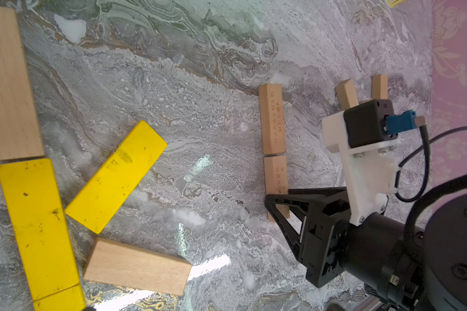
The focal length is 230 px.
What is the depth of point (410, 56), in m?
0.478
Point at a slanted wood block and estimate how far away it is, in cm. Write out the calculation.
Pixel: (138, 265)
Edges: (88, 257), (187, 282)
Size in pixels = √((187 - 88)² + (282 - 257)²) = 102 px
Real size ≈ 8.9 cm
Depth = focal length · real size / size in pixels = 230 · 8.9 / 102 = 20.1 cm
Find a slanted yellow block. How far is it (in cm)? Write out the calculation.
Pixel: (116, 176)
Edges: (80, 223), (154, 131)
Size in pixels = √((154 - 80)² + (223 - 131)²) = 118 px
Real size ≈ 8.9 cm
Depth = focal length · real size / size in pixels = 230 · 8.9 / 118 = 17.3 cm
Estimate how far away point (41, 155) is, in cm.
16.0
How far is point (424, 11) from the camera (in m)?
0.501
